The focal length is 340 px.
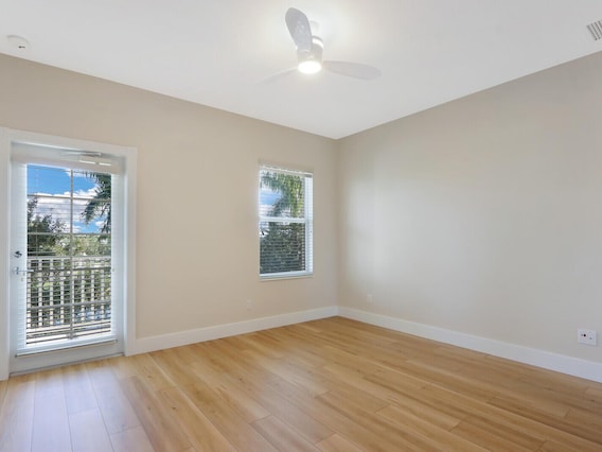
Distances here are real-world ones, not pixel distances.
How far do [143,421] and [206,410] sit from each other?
0.38 metres

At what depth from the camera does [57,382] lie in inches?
106

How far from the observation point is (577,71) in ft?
9.38

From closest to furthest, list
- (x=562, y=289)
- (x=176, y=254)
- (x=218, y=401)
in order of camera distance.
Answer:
(x=218, y=401) < (x=562, y=289) < (x=176, y=254)

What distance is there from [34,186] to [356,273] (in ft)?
12.4

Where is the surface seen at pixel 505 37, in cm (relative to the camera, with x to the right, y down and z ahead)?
(151, -139, 251)

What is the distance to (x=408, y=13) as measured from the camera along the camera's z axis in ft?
7.40

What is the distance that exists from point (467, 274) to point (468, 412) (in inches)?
64.1

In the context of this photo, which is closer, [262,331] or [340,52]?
[340,52]

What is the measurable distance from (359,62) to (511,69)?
1358 millimetres

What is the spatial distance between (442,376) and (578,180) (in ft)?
6.52

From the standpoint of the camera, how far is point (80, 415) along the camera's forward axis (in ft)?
7.22

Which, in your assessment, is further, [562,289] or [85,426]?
[562,289]

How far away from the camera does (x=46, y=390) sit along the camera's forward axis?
2.54 metres

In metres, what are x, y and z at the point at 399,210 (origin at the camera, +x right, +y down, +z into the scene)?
(1.23, -0.19, 4.25)

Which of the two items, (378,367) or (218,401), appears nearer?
(218,401)

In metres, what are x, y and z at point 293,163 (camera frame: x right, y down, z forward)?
(-0.11, -0.85, 4.63)

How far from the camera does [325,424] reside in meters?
2.10

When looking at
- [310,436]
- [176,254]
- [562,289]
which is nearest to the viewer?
[310,436]

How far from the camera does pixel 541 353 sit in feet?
9.92

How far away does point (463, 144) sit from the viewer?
143 inches

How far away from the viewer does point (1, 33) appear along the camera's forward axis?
2472mm

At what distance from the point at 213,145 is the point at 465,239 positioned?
2.97 meters
